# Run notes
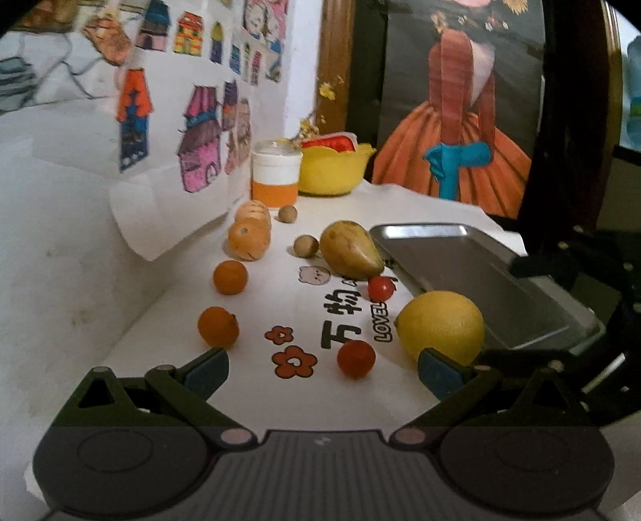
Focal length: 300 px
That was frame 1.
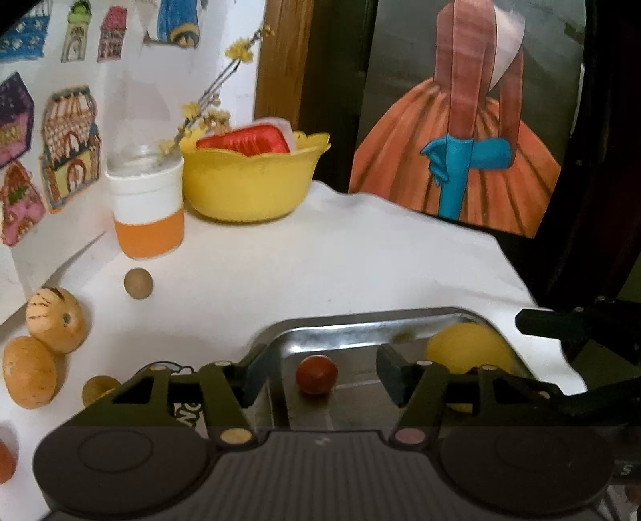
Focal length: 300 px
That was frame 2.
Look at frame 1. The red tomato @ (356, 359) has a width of 0.025 metres.
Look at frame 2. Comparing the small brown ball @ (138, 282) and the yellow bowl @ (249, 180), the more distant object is the yellow bowl.
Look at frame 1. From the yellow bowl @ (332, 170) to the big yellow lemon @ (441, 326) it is 0.410 metres.
